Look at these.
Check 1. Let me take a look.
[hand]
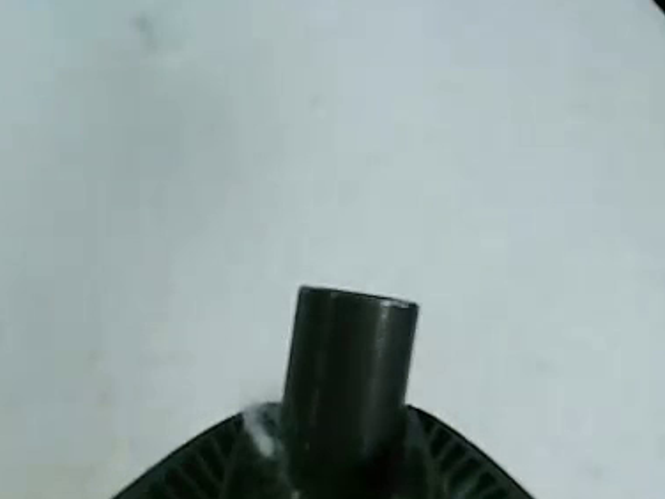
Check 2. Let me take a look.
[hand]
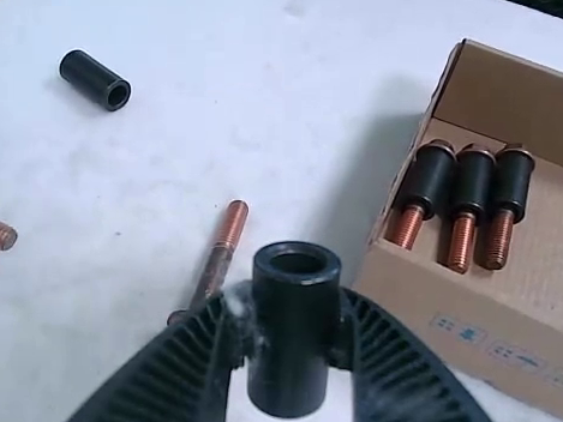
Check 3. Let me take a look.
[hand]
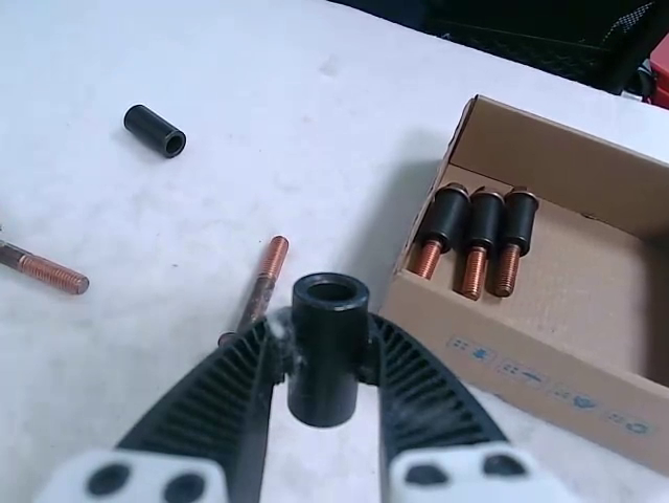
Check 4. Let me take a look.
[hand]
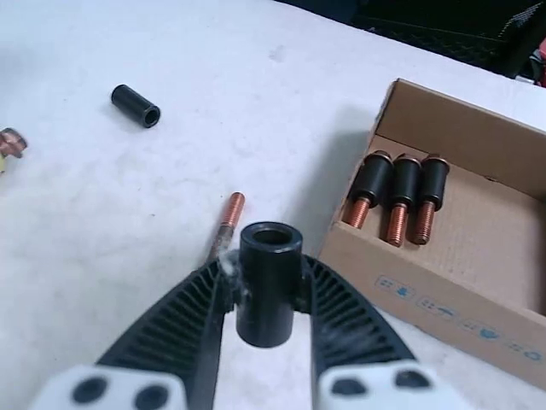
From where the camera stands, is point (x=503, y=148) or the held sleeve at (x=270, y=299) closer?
I'd say the held sleeve at (x=270, y=299).
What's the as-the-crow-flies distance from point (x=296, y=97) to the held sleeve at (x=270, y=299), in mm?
218 mm or so.
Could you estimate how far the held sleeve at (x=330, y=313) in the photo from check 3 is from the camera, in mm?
Roughly 116 mm from the viewpoint.
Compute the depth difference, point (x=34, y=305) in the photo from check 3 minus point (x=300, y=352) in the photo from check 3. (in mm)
by 84 mm
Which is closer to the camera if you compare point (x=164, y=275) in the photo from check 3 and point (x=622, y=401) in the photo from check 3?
Point (x=622, y=401) in the photo from check 3, I think.
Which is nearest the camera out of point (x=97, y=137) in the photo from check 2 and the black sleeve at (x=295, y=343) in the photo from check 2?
The black sleeve at (x=295, y=343) in the photo from check 2 is closer to the camera.
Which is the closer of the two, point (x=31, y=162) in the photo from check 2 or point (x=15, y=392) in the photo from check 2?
That's point (x=15, y=392) in the photo from check 2.
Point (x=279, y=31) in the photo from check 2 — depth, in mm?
323 mm.
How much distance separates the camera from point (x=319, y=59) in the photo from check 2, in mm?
It's roughly 310 mm from the lens.
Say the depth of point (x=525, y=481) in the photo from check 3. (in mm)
Maybe 75 mm.
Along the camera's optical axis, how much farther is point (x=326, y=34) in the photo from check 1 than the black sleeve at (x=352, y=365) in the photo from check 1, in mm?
The gap is 188 mm.
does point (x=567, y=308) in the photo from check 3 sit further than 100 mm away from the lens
yes
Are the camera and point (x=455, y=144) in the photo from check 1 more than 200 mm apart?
yes
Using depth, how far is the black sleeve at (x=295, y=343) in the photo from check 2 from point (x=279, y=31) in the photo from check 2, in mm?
Approximately 244 mm.
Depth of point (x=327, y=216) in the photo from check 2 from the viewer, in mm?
Somewhere near 244 mm.
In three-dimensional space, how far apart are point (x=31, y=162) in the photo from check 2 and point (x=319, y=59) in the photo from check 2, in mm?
I get 160 mm.
